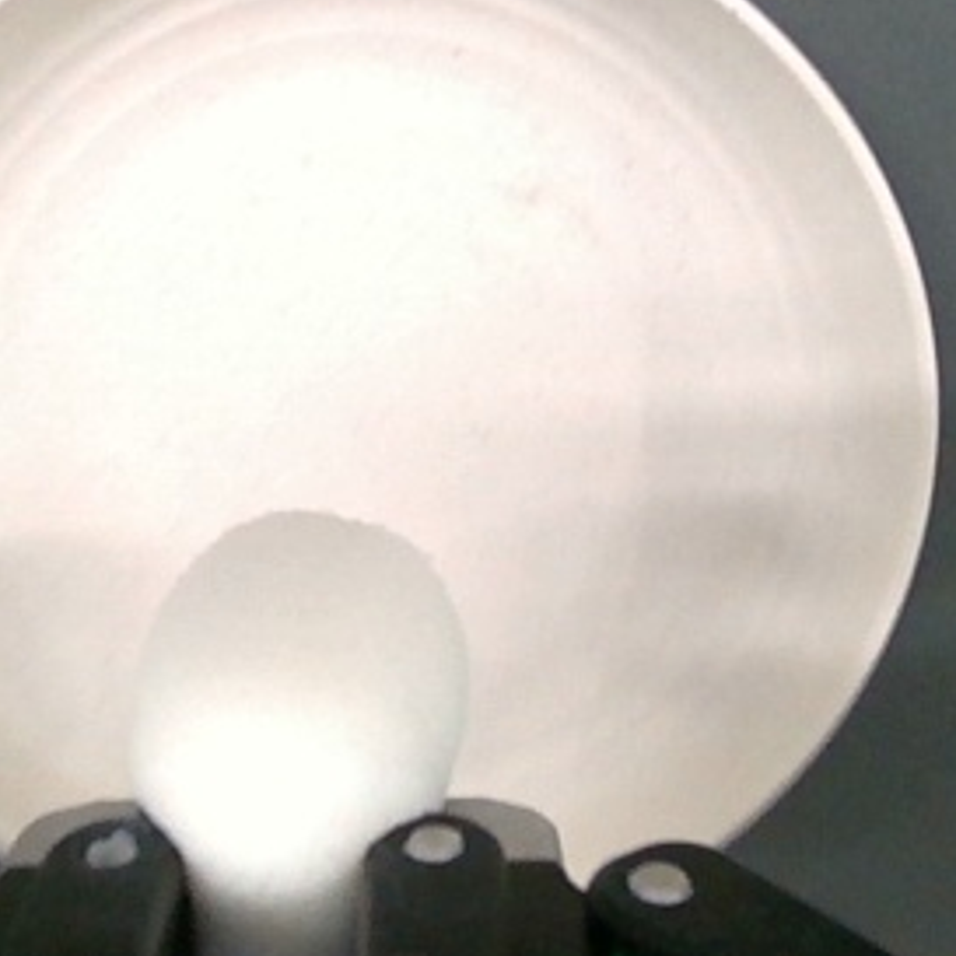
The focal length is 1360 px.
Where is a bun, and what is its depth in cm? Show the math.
Position in the image: (299, 719)
Endpoints: (131, 751), (383, 835)
Size in the image = sqrt((383 - 131)^2 + (835 - 751)^2) = 266 px
Physical size ≈ 2.6 cm
Distance from the camera = focal length * physical size / size in the image = 1360 * 2.6 / 266 = 13.3 cm
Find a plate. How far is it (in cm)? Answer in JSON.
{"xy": [358, 313], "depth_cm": 25.2}
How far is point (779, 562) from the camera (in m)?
0.252
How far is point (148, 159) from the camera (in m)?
0.240
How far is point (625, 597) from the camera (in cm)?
26.4
